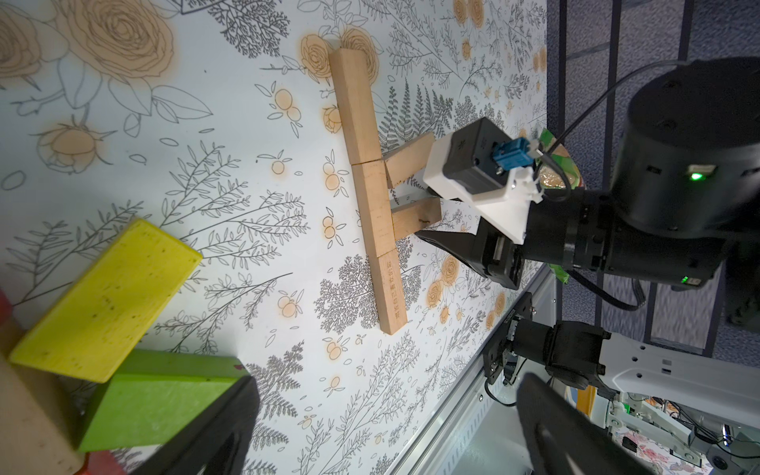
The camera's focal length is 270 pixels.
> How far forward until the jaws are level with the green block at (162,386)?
17 mm
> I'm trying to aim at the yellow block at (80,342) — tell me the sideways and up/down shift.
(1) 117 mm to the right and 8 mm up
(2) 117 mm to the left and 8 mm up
2
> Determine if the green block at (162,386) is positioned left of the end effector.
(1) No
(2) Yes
2
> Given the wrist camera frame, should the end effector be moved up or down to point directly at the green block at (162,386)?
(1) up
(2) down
2
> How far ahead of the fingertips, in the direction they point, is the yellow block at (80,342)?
12 mm
